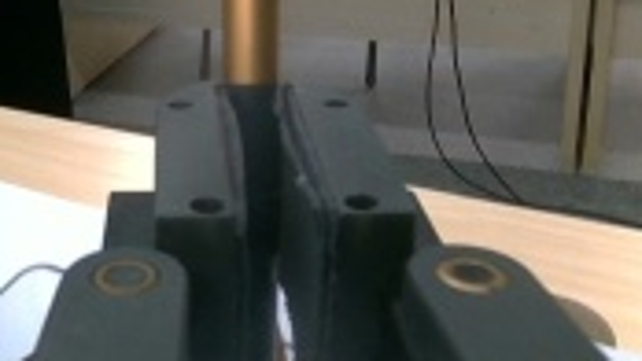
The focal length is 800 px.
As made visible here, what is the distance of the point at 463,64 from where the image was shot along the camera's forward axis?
1944mm

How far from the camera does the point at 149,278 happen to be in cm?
6.7

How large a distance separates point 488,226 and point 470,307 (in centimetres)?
36.6

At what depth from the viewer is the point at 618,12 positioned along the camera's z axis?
55.40 inches

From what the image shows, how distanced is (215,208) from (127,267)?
0.035 feet

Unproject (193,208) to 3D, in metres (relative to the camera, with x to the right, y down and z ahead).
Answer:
(-0.012, 0.002, 0.073)

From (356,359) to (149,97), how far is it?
1.925 m

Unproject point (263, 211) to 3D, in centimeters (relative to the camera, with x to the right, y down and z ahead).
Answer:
(-0.7, 0.3, 9.0)

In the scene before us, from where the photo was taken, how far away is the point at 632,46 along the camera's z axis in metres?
1.432

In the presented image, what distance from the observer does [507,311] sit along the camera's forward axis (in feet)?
0.222

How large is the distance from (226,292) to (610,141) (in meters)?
1.700

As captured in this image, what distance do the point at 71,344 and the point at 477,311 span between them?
0.104 ft

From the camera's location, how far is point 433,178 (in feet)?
5.303

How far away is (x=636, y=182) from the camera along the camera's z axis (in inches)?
61.88

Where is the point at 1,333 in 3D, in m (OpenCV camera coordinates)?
(-0.142, 0.069, 0.346)

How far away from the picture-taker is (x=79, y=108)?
192.6 centimetres

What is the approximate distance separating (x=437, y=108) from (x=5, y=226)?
146.3 centimetres

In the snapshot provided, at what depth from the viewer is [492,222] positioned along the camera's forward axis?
0.429 metres
